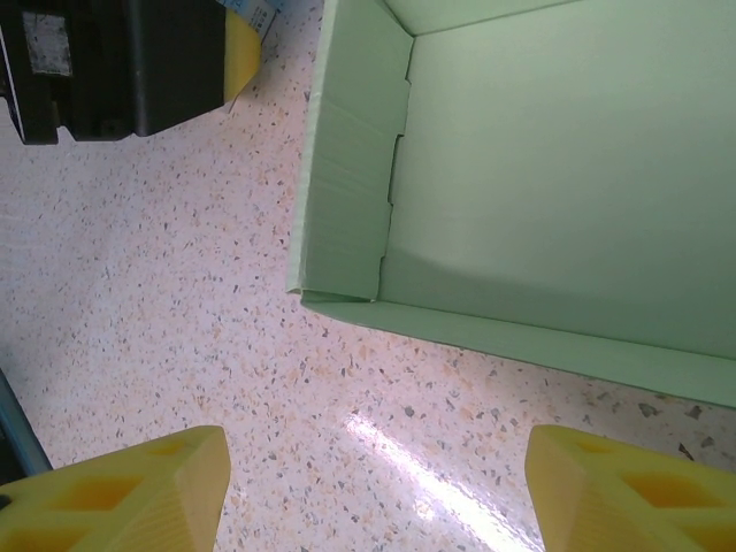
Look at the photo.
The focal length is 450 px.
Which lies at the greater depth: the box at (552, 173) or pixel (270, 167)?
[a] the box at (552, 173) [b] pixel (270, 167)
[b]
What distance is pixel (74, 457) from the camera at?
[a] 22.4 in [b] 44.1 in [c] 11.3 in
[c]
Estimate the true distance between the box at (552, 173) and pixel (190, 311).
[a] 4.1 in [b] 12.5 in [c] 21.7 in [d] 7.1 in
[d]
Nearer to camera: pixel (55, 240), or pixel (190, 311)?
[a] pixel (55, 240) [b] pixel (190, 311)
[b]
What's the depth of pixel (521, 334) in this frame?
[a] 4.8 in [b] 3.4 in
[a]
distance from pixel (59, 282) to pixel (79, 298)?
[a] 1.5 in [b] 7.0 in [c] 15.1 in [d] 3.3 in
[a]
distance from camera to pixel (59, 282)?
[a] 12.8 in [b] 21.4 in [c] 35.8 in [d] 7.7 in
[a]
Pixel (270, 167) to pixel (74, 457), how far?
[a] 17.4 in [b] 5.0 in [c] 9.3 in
[c]
